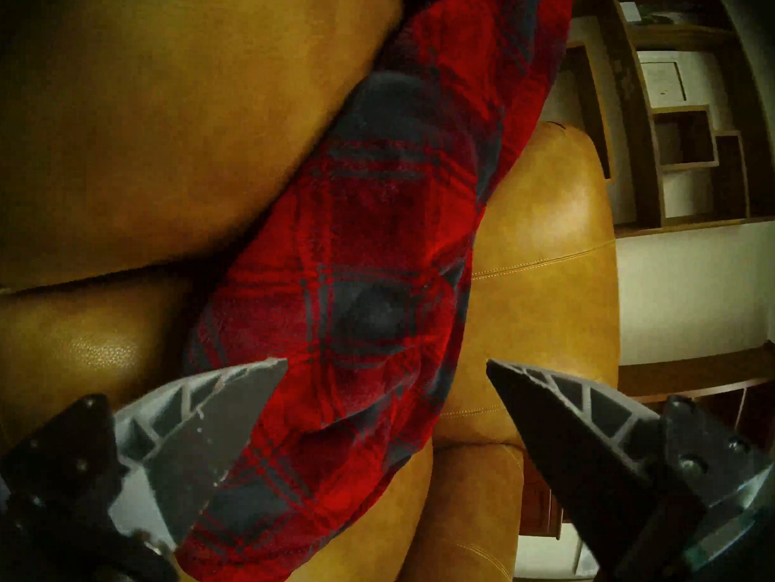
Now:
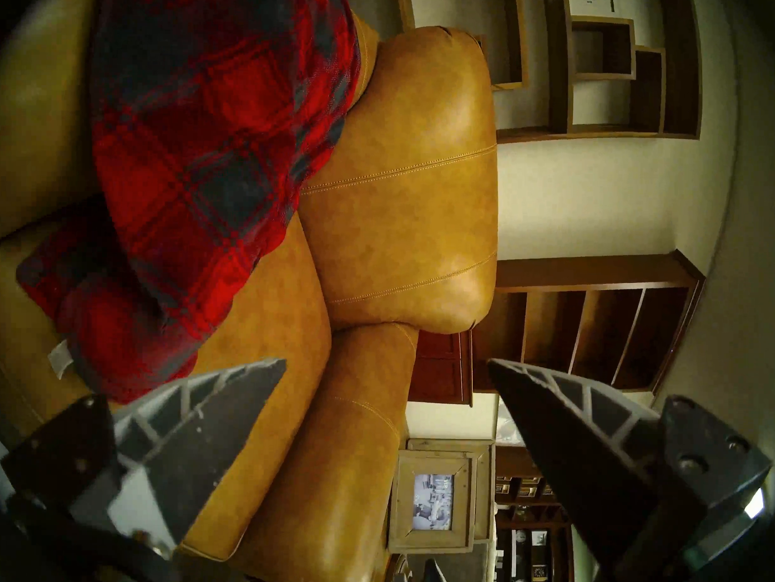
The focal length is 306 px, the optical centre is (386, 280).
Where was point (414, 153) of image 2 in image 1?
[538, 245]
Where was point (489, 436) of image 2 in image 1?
[569, 568]
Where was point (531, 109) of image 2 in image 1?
[619, 205]
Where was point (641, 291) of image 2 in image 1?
[743, 392]
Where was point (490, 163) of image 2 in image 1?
[612, 257]
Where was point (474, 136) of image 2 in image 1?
[596, 226]
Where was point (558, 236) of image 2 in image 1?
[656, 337]
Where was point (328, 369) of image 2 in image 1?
[429, 499]
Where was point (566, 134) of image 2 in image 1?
[659, 228]
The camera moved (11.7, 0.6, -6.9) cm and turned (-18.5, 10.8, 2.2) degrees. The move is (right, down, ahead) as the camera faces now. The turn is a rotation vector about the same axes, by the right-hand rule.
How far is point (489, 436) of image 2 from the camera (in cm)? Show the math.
In image 1: (569, 568)
Lens distortion: too large to triangulate
Depth ≈ 289.8 cm
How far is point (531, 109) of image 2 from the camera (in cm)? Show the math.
In image 1: (619, 205)
Lens distortion: too large to triangulate
Depth ≈ 142.3 cm
